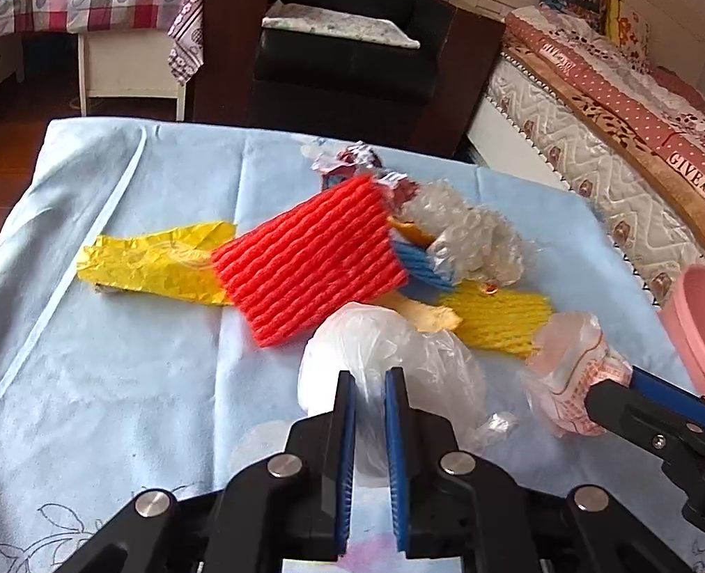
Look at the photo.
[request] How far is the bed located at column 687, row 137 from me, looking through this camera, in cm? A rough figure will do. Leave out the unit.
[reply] 68
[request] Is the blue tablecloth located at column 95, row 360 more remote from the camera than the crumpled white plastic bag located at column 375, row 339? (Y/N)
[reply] Y
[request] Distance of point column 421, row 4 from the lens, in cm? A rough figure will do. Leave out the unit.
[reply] 132
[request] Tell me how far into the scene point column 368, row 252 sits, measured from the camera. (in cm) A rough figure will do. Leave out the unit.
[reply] 22
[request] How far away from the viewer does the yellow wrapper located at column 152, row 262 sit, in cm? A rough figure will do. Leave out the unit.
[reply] 21
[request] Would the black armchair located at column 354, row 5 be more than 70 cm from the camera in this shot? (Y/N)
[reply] Y
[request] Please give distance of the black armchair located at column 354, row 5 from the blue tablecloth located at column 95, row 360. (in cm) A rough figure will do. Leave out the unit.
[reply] 160
